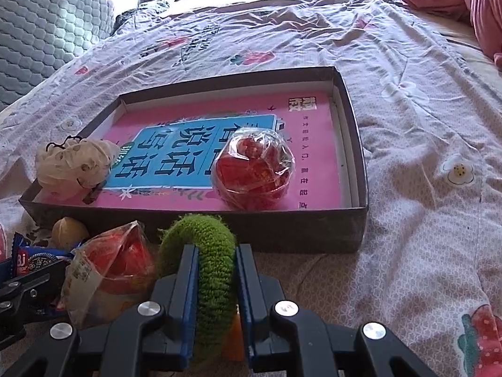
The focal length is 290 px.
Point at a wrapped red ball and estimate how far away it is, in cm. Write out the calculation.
Pixel: (251, 167)
Edge pixels: (224, 147), (285, 192)
Span in pixels = √((285 - 224)² + (192 - 147)²) = 76 px
Physical span ≈ 4.5 cm
Distance = focal length × physical span / span in pixels = 290 × 4.5 / 76 = 17.2 cm
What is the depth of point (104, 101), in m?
0.454
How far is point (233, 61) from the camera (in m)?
0.464
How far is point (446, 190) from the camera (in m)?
0.176
